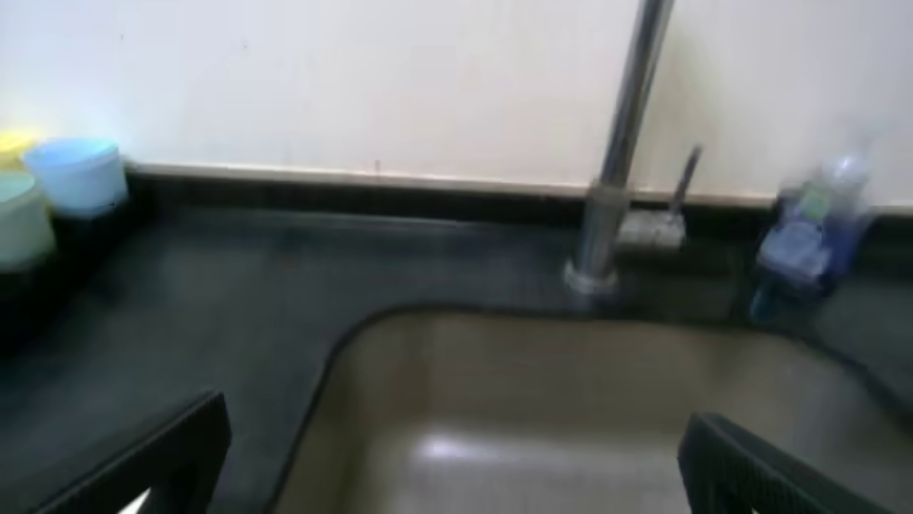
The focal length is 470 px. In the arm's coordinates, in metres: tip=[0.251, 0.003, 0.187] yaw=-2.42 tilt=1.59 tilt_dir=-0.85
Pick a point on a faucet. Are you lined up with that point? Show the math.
Faucet: pixel (616, 223)
Where the gripper would land if lowered straight down: below the image
Offset right in the image ≈ 0.114 m
Offset up in the image ≈ 0.274 m
Image right, in the arm's axes = (cos(yaw), sin(yaw)) = (cos(-2.42), sin(-2.42)) = (-0.751, -0.661)
Image up, in the arm's axes = (-sin(yaw), cos(yaw)) = (0.661, -0.751)
Move = offset right × image right + offset up × image up = 0.114 × (-0.751, -0.661) + 0.274 × (0.661, -0.751) = (0.096, -0.281) m
New position = tip + move = (0.251, 0.003) + (0.096, -0.281) = (0.347, -0.278) m
Distance to move = √(0.096² + (-0.281)²) = 0.297 m
Lined up (within 0.02 m)? 0.297 ≥ 0.02, so no
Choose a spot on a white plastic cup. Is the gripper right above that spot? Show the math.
White plastic cup: pixel (26, 233)
Where the gripper would land if lowered straight down: below the image
Offset right in the image ≈ -0.362 m
Offset up in the image ≈ 0.238 m
Image right, in the arm's axes = (cos(yaw), sin(yaw)) = (cos(-2.42), sin(-2.42)) = (-0.751, -0.661)
Image up, in the arm's axes = (-sin(yaw), cos(yaw)) = (0.661, -0.751)
Move = offset right × image right + offset up × image up = -0.362 × (-0.751, -0.661) + 0.238 × (0.661, -0.751) = (0.429, 0.061) m
New position = tip + move = (0.251, 0.003) + (0.429, 0.061) = (0.680, 0.064) m
Distance to move = √(0.429² + 0.061²) = 0.433 m
Lined up (within 0.02 m)? 0.433 ≥ 0.02, so no
